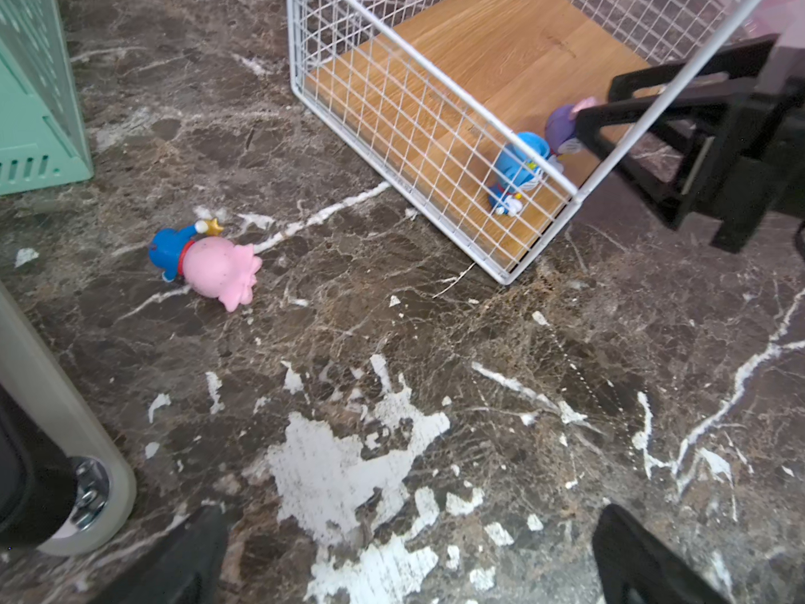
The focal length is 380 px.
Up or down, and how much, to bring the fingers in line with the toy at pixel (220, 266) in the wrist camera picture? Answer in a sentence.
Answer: Measured in the wrist cam image, the toy at pixel (220, 266)'s vertical distance from the end effector's aim line is 1.9 centimetres up.
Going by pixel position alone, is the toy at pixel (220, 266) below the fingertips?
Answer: No.
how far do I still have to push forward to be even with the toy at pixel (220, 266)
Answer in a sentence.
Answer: Only counting the approach direction, the toy at pixel (220, 266) is forward of the fingertip plane by 11.5 centimetres.
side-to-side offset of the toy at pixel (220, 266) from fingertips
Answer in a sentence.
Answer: Centering the tool tip on the toy at pixel (220, 266) calls for a sideways translation of 9.2 centimetres left.
